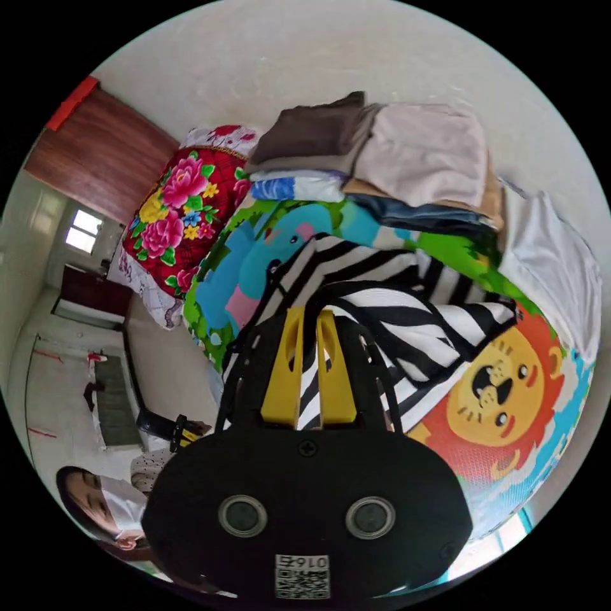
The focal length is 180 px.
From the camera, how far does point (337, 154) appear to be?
38.0 centimetres

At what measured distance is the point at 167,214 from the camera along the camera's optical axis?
669 mm

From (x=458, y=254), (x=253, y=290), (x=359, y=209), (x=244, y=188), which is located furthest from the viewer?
(x=244, y=188)

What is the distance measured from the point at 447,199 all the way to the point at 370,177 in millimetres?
183

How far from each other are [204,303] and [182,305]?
0.193 meters

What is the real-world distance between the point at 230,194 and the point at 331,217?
529 millimetres

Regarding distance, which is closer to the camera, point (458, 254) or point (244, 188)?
point (458, 254)

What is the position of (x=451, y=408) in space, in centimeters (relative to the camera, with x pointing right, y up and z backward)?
(30.2, -20.5, -26.7)

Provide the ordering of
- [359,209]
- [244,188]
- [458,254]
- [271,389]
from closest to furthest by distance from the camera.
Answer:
[271,389], [458,254], [359,209], [244,188]

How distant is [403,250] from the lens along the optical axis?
0.396m

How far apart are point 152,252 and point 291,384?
1.005 m

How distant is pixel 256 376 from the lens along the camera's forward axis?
0.236 feet

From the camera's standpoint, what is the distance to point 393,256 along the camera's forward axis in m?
0.386

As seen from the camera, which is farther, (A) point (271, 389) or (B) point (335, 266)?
(B) point (335, 266)

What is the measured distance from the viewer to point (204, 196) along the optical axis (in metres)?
0.661

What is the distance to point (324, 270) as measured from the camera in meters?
0.472

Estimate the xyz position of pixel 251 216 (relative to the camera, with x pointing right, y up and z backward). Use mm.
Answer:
(-240, 406, -695)

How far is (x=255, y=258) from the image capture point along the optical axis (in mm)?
614

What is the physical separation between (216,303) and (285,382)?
0.675 metres

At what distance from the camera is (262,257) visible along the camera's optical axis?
0.601 metres

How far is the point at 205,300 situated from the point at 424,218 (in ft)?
2.633

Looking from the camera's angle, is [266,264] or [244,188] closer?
[266,264]

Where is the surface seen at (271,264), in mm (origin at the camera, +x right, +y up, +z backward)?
(-116, 151, -573)
